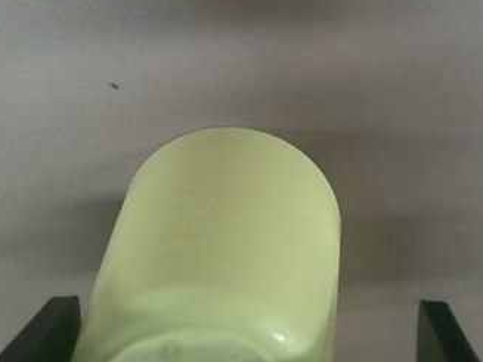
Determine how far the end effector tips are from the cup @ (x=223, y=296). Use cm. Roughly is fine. The fingertips are 5cm from the cup @ (x=223, y=296).
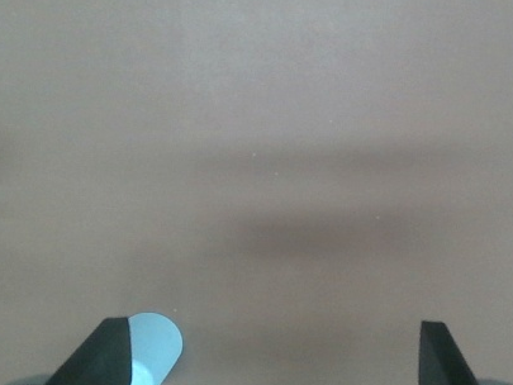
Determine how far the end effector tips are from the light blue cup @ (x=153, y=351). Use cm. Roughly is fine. The fingertips are 41cm from the light blue cup @ (x=153, y=351).
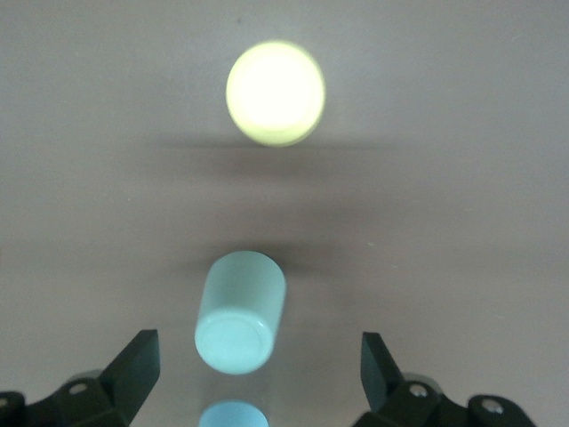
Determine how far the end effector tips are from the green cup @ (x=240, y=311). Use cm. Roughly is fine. The fingertips are 8cm from the green cup @ (x=240, y=311).
